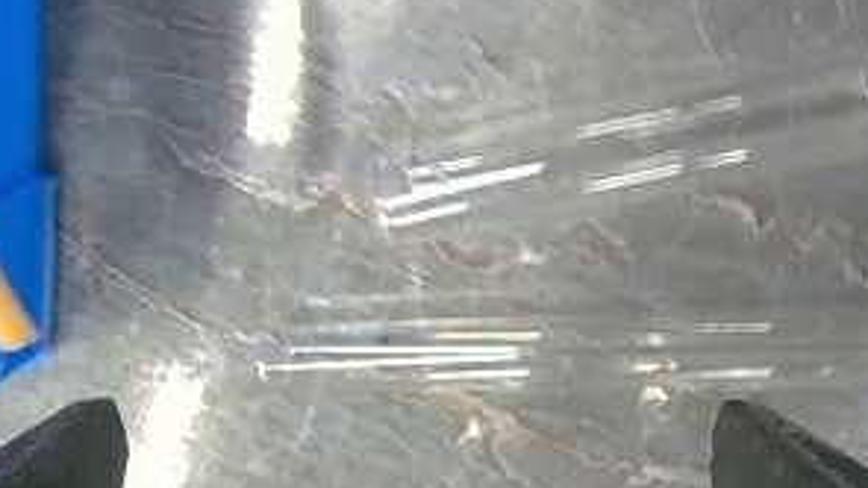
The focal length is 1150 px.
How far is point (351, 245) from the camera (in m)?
0.253
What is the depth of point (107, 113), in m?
0.262
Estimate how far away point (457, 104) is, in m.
0.233
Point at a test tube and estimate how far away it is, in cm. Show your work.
Location: (692, 130)
Endpoints: (629, 92), (651, 195)
Size in pixels = sqrt((651 - 629)^2 + (195 - 92)^2) = 105 px
Real size: about 2.1 cm
Distance from the camera = focal length * real size / size in pixels = 1150 * 2.1 / 105 = 23.0 cm
